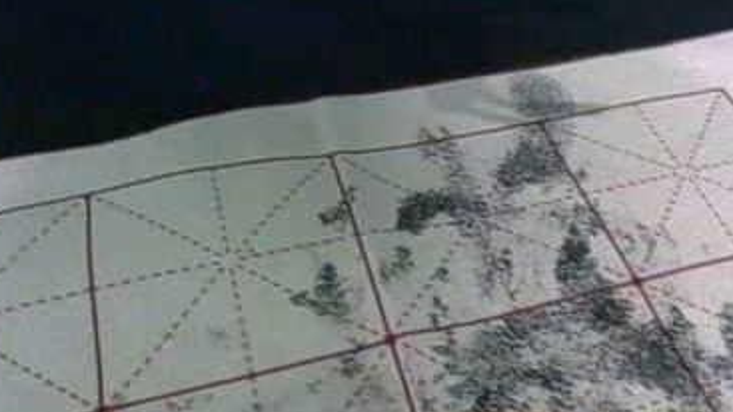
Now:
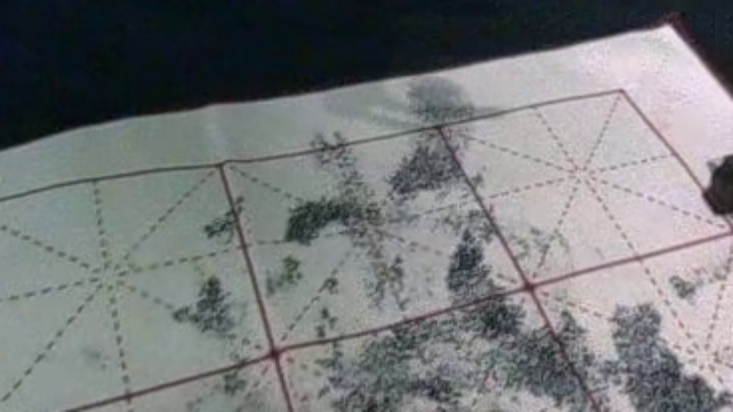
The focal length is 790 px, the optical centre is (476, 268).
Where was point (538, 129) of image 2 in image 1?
[639, 125]
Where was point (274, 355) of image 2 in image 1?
[390, 340]
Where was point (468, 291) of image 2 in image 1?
[576, 283]
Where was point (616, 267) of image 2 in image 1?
[722, 263]
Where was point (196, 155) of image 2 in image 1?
[308, 145]
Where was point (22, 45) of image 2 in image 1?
[140, 38]
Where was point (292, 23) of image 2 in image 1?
[394, 19]
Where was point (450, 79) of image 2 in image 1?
[551, 75]
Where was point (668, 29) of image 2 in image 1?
out of view
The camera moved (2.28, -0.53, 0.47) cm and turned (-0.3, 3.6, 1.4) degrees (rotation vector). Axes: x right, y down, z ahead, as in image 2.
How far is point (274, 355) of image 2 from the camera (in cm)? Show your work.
In image 1: (390, 340)
Lens distortion: small
Corrected for the turn = (390, 340) rotated by (0.3, -3.6, -1.4) degrees = (341, 339)
Parallax in x = 341 − 274 = 67 px
Pixels from centre = 341 − 476 = -135 px
Depth = (focal length × move right − pixels from centre × move ahead) ÷ parallax = (790 × 2.28 − (-135) × 0.47) ÷ 67 = (1801.2 − (-63.45)) ÷ 67 = 1864.65 ÷ 67 = 27.8 cm
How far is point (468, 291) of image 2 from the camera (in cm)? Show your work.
In image 1: (576, 283)
Lens distortion: small
Corrected for the turn = (576, 283) rotated by (0.3, -3.6, -1.4) degrees = (526, 277)
Parallax in x = 526 − 468 = 58 px
Pixels from centre = 526 − 476 = 50 px
Depth = (focal length × move right − pixels from centre × move ahead) ÷ parallax = (790 × 2.28 − 50 × 0.47) ÷ 58 = (1801.2 − 23.5) ÷ 58 = 1777.7 ÷ 58 = 30.7 cm
